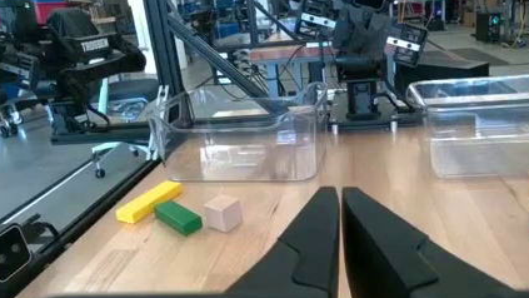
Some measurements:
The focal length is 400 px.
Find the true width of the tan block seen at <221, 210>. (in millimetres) approximately 41 mm
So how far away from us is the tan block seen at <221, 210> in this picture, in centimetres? approximately 44.6 cm
